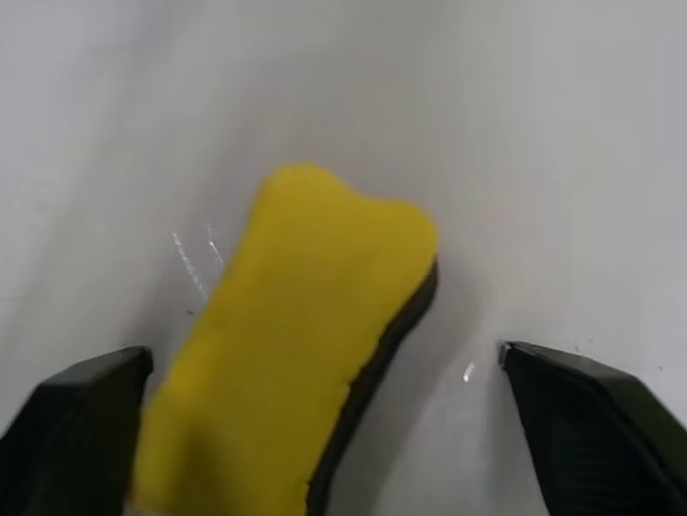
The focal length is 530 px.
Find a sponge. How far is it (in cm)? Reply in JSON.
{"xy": [253, 414], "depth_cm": 8.8}
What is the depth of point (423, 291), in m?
0.10
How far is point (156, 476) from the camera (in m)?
0.09
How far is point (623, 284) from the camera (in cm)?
10.3
